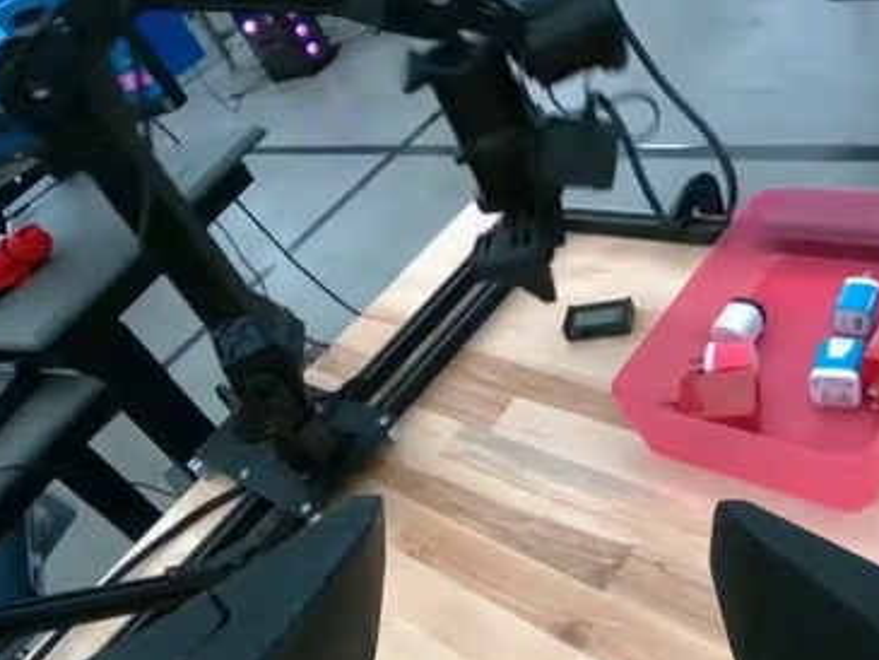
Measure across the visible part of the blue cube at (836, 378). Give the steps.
Real size ≈ 4.7 cm
Edges: (836, 338), (836, 405)
Apparent size = 405 - 338 = 67 px
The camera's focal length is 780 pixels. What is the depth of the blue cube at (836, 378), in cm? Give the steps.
Depth = focal length * real size / apparent size = 780 * 4.7 / 67 = 54.7 cm
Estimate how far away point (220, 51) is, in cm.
616.4
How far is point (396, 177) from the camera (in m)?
3.62
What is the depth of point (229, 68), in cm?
608.2
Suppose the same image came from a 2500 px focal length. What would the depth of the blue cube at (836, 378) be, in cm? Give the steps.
Depth = focal length * real size / apparent size = 2500 * 4.7 / 67 = 175.4 cm
